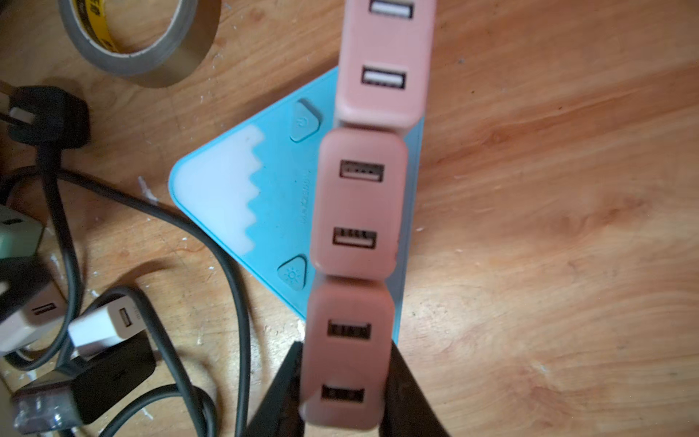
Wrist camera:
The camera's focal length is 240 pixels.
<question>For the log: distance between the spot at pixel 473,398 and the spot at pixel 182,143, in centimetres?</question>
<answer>~24.2cm</answer>
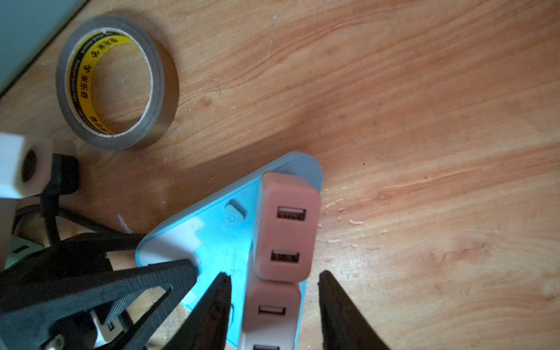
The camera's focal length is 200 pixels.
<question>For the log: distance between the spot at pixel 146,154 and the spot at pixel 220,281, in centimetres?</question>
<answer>~14.2cm</answer>
